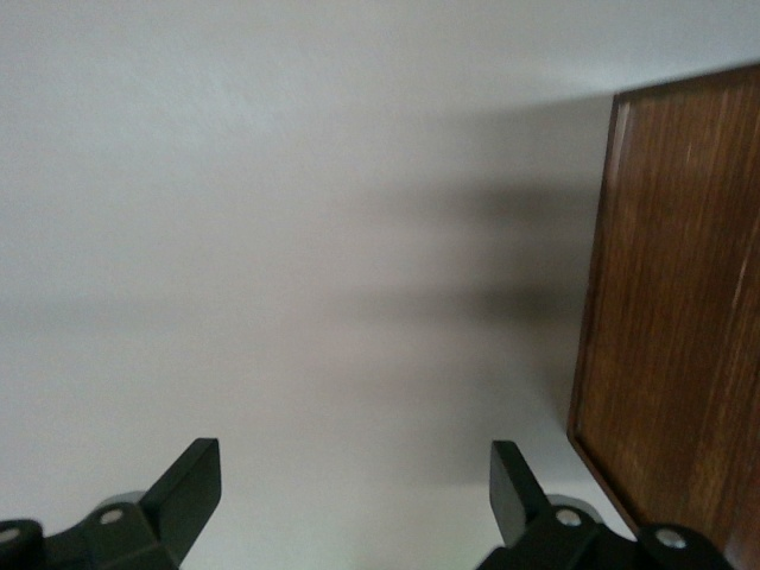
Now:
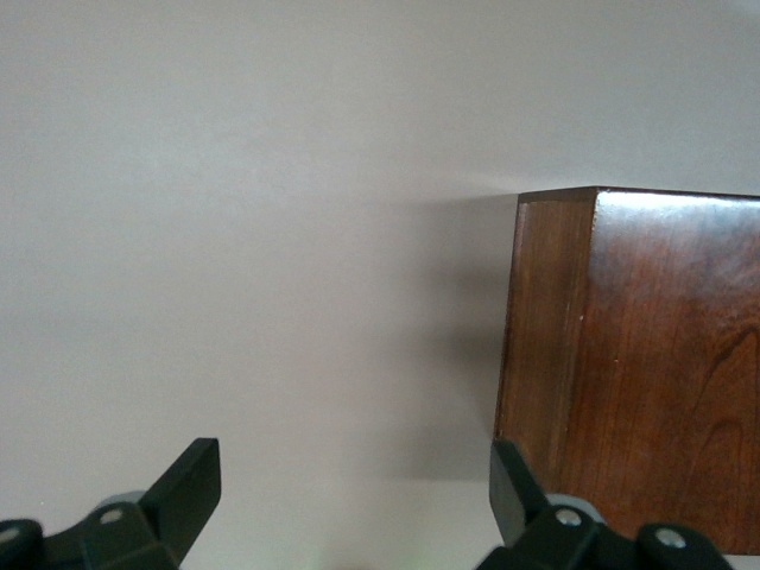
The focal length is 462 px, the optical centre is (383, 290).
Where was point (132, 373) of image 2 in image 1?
[84, 371]
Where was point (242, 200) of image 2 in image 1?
[207, 120]
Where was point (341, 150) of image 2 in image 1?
[349, 34]
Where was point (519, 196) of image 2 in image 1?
[616, 98]
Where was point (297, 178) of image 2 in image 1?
[286, 83]
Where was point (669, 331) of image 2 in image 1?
out of view
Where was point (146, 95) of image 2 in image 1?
out of view
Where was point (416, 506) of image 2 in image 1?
[465, 514]
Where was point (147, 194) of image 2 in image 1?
[66, 118]
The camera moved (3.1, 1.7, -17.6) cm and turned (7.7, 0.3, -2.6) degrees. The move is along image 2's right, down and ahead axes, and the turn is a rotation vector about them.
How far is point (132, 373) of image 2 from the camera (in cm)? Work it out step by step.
Match in image 1: (84, 371)
Lens distortion: small
Corrected for the turn = (84, 371) rotated by (-7.7, -0.3, 2.6) degrees = (66, 423)
Disparity in x = 66 - 132 = -66 px
Pixels from centre = 66 - 383 = -317 px
Depth = (focal length * move right - pixels from centre * move ahead) / disparity = (462 * 3.1 - (-317) * (-17.6)) / (-66) = (1432.2 - 5579.2) / (-66) = -4147 / (-66) = 62.8 cm
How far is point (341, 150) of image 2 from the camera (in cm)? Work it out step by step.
Match in image 1: (349, 34)
Lens distortion: small
Corrected for the turn = (349, 34) rotated by (-7.7, -0.3, 2.6) degrees = (358, 109)
Disparity in y = 109 - 150 = -41 px
Pixels from centre = 109 - 290 = -181 px
Depth = (focal length * move down - pixels from centre * move ahead) / disparity = (462 * 1.7 - (-181) * (-17.6)) / (-41) = (785.4 - 3185.6) / (-41) = -2400.2 / (-41) = 58.5 cm
